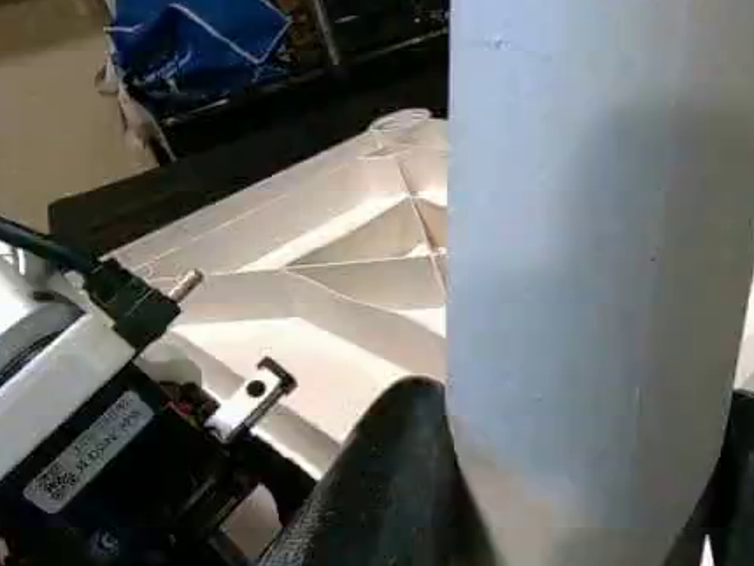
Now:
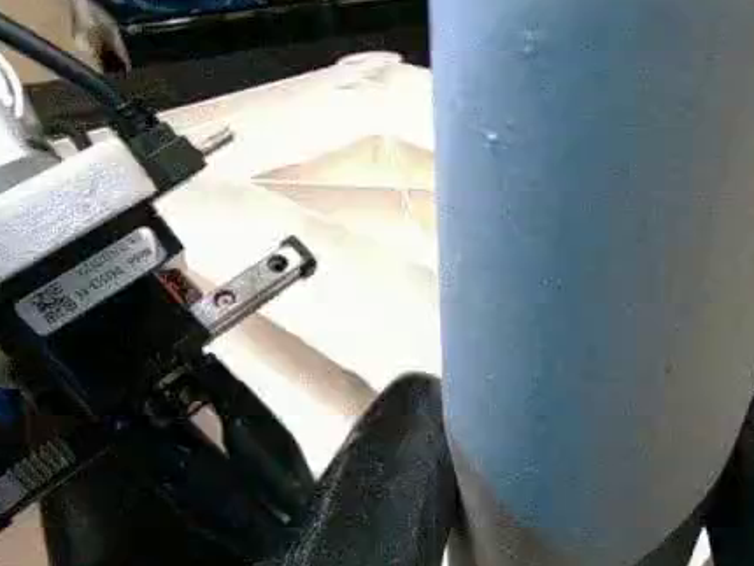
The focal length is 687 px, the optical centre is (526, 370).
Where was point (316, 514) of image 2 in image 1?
on the gripper
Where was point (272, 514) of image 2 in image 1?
out of view
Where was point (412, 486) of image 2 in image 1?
on the gripper
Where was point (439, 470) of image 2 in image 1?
on the gripper
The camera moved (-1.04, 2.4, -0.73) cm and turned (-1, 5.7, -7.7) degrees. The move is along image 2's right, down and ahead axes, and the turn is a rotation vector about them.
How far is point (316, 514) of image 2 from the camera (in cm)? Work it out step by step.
Same point in image 1: it moves with the camera, so can't triangulate
Estimated depth ≈ 7.3 cm
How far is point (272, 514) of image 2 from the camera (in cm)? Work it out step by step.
Same point in image 1: out of view, so can't triangulate
Estimated depth ≈ 22.0 cm
